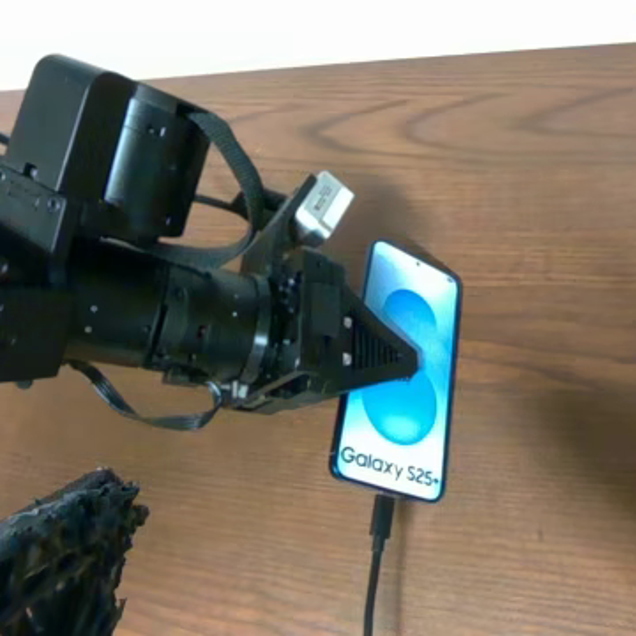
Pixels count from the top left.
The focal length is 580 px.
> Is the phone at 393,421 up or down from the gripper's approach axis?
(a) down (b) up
(a)
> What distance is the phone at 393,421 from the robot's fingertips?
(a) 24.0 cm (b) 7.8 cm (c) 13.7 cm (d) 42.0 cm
(a)
